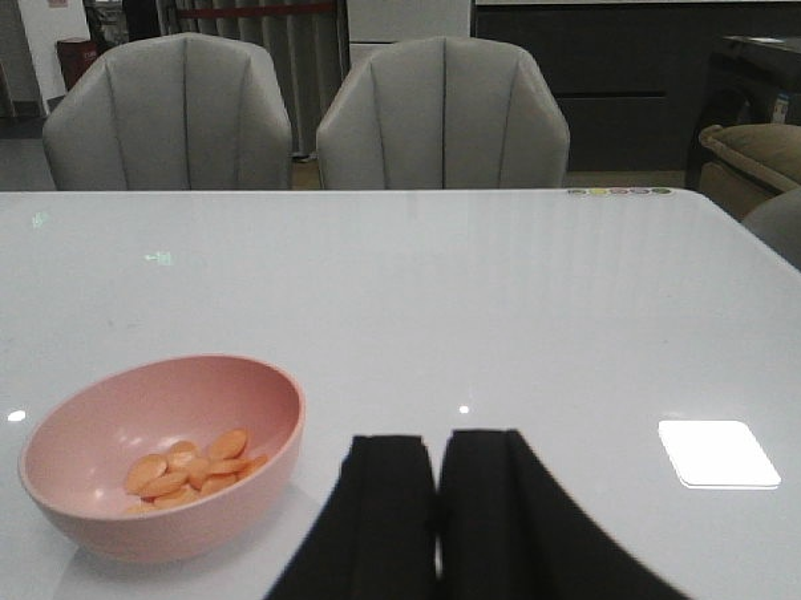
How far is it from the fingertips to the bowl at pixel x=77, y=457? Answer in metres. No need to be exact.

0.28

